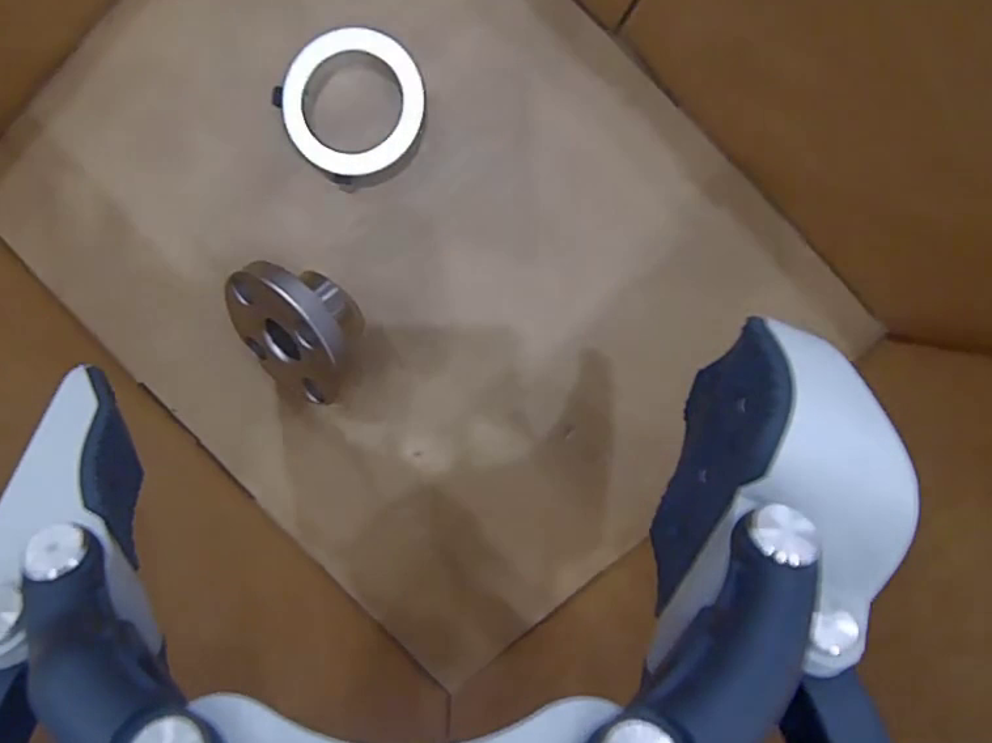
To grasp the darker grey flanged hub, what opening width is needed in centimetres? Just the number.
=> 4.8
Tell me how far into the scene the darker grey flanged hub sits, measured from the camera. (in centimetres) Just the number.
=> 20.3
